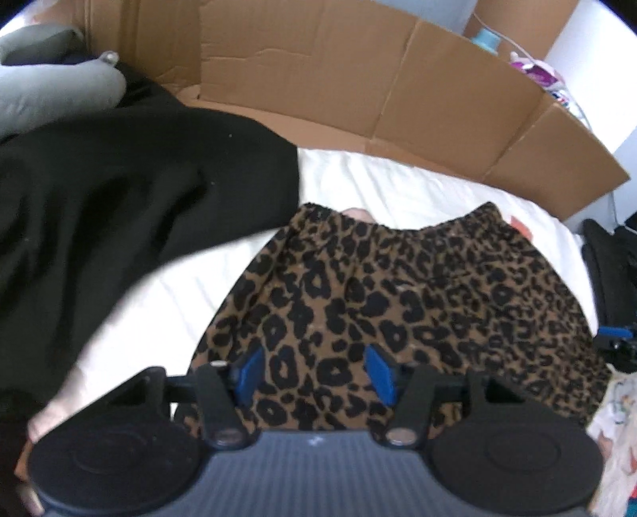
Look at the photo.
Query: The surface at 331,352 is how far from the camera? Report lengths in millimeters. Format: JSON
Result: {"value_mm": 215}
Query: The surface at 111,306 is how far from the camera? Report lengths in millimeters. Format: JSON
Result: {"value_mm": 188}
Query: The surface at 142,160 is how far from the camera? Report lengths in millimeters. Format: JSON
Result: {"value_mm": 212}
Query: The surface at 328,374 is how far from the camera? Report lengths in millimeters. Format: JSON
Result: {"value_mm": 209}
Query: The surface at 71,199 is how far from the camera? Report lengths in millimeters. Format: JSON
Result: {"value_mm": 171}
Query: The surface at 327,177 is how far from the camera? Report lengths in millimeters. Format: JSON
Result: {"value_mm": 315}
